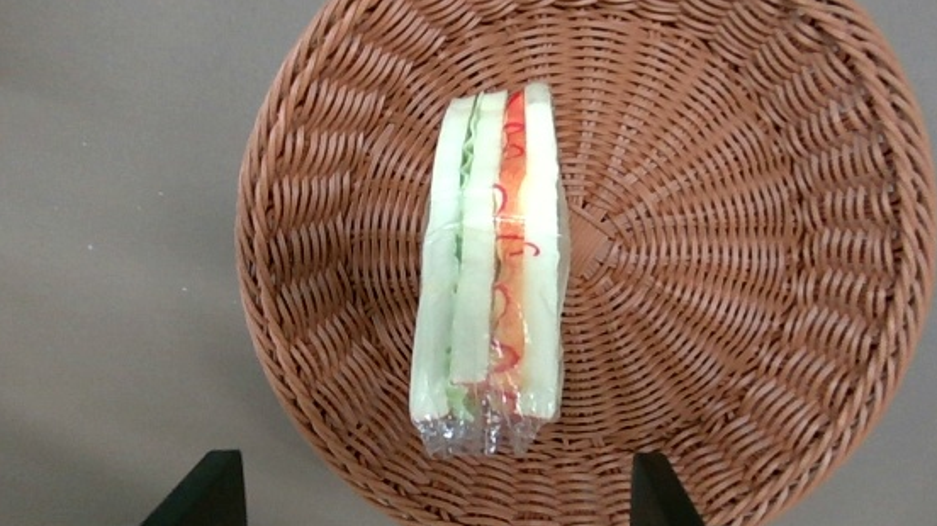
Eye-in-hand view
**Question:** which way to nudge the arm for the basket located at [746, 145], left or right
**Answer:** Should be right.

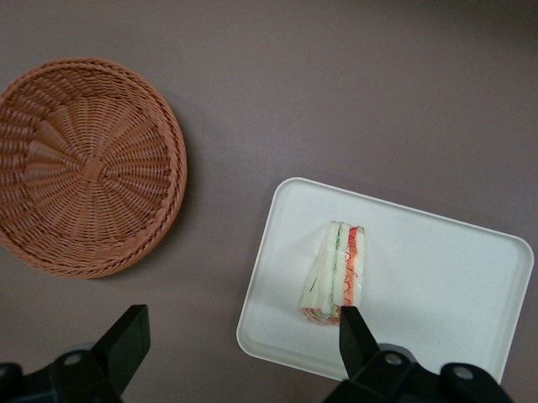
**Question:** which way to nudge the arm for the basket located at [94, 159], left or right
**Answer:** Should be left.

